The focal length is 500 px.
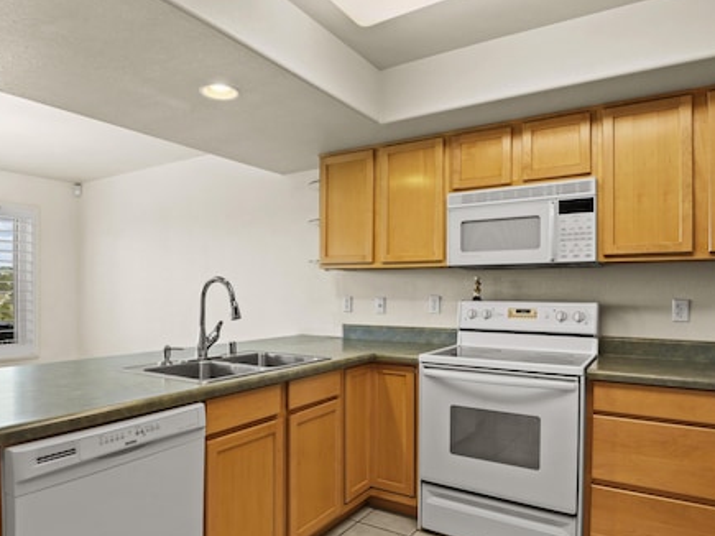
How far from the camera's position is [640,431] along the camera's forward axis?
2.11 m

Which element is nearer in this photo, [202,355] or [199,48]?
[199,48]

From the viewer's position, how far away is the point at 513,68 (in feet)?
7.91

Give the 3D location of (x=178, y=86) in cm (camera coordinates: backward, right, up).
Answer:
(-226, -80, 81)

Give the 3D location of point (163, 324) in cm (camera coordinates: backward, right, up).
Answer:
(-461, -181, -53)

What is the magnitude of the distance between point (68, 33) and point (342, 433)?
2087 millimetres

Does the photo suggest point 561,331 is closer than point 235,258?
Yes

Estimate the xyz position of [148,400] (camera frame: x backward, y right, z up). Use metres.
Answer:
(-1.55, -0.66, -0.42)

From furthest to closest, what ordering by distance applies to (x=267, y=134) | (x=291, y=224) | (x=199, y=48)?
(x=291, y=224) > (x=267, y=134) > (x=199, y=48)

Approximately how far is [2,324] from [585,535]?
5.14 meters

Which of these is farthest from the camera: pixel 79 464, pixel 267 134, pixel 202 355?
pixel 267 134

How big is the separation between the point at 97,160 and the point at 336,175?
2.50 metres

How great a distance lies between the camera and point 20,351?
190 inches

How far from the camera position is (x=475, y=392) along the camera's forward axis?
7.89ft

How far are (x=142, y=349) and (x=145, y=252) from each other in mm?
934

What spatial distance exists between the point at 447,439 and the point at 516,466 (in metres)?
0.34

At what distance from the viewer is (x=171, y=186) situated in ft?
15.1

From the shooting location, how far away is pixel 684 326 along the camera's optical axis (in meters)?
2.52

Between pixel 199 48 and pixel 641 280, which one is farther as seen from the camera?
pixel 641 280

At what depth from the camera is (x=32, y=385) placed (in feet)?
5.50

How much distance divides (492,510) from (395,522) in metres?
0.57

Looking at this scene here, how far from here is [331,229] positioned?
3.31m

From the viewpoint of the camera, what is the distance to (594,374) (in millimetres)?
2189
